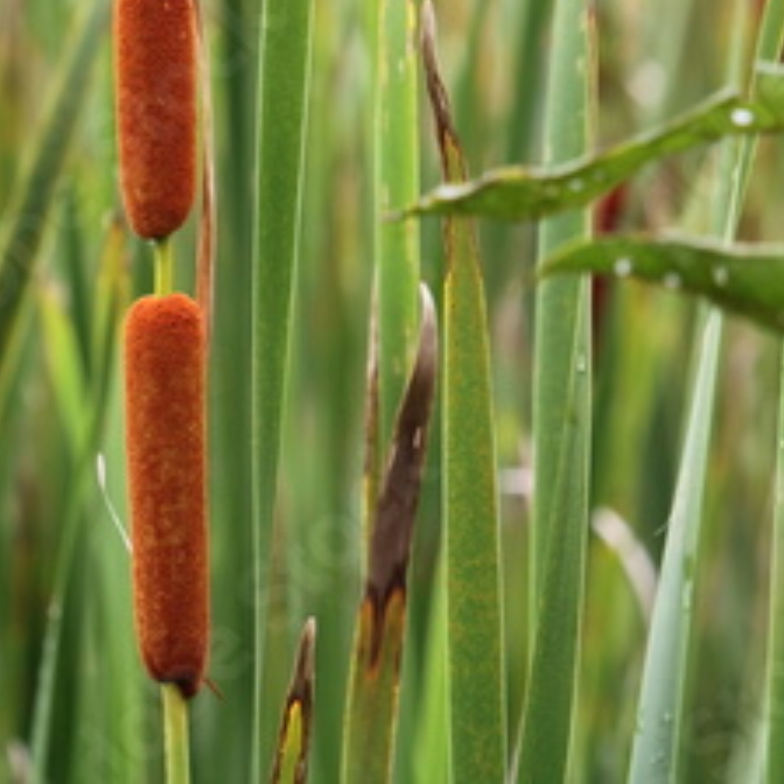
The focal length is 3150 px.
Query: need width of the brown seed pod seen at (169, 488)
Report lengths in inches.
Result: 0.9 in
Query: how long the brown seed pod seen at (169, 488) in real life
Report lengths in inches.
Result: 4.8 in
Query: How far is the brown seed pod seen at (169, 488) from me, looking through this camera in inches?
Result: 37.9 in
